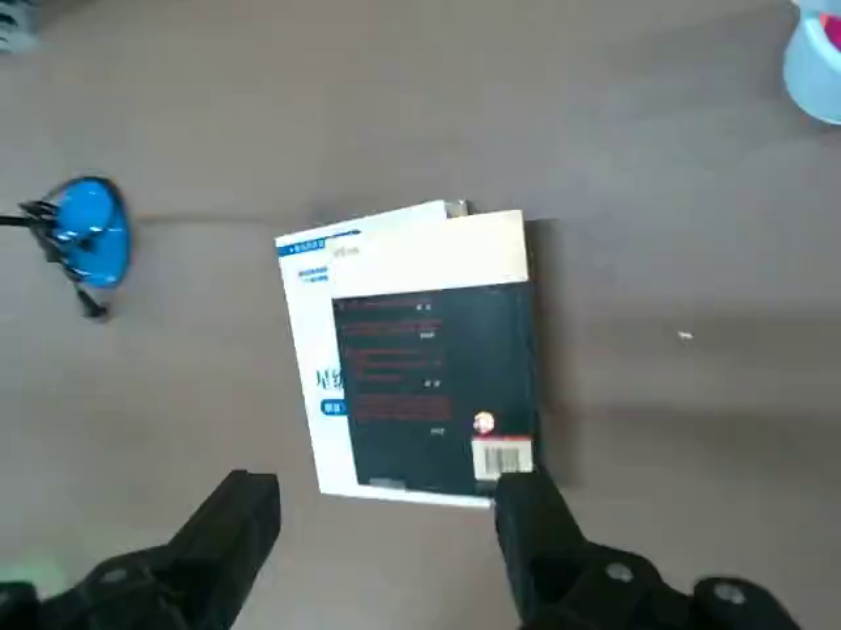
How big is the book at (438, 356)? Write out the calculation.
Physical size ~ 20.7 cm
Endpoints: (423, 224), (454, 494)
Size in the image = sqrt((454 - 423)**2 + (494 - 224)**2) = 272 px
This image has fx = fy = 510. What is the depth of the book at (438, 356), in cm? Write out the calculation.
Depth = focal length * physical size / size in the image = 510 * 20.7 / 272 = 38.8 cm
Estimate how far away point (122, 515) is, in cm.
72.1
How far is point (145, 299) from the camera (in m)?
0.63
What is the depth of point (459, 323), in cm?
37.0
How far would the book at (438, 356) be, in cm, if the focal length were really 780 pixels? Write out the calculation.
Depth = focal length * physical size / size in the image = 780 * 20.7 / 272 = 59.4 cm
